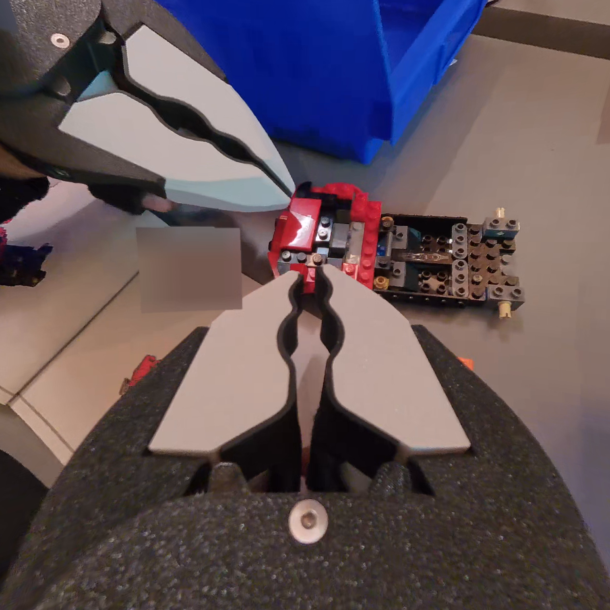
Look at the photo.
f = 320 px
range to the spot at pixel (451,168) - 8.3 in.
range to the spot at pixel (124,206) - 6.3 in.
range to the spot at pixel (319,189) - 7.3 in.
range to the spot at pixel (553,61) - 9.6 in.
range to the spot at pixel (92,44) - 5.2 in.
